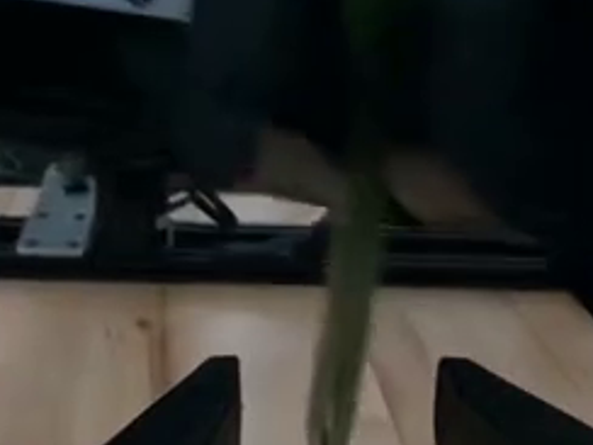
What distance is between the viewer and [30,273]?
58.4cm

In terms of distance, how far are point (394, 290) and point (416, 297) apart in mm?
18

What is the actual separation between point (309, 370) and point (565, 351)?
193 millimetres

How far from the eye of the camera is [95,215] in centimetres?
62.8

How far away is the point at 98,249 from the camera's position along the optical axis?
0.59m

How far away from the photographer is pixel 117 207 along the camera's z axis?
0.59 m

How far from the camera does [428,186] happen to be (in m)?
0.09

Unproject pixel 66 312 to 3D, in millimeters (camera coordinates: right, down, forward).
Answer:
(-162, 64, 548)

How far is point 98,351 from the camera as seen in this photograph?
1.664ft

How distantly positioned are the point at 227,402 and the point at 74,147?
9.2 centimetres

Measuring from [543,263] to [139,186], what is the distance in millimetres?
337

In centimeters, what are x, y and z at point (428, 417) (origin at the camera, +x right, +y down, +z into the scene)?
(8.1, 11.9, 47.8)

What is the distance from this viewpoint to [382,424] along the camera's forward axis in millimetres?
466

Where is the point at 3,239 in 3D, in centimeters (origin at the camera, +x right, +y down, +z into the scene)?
(-22.7, 1.3, 60.4)

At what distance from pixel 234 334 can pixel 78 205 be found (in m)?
0.21

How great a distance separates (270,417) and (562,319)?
0.27 m

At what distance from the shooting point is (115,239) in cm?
59.8

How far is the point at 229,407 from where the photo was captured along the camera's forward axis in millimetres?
88
